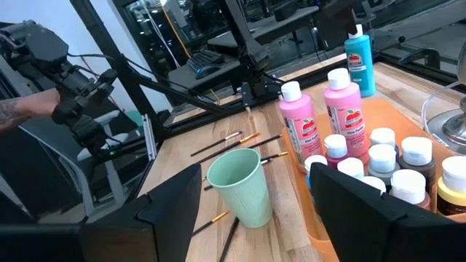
Question: lateral offset of the pink bottle at <342, 94> from the gripper fingers? Answer in cm. Leave out the unit. Count right as positive.
Answer: +13.6

Question: lateral offset of the orange tray at <382, 116> from the gripper fingers? Answer in cm. Leave out the unit. Use signs: + is right.
Answer: +24.8

Question: How far forward of the tool tip is the orange tray at <382, 116>, along the tool axis? Answer in cm. Leave out the unit.
Answer: 30.9

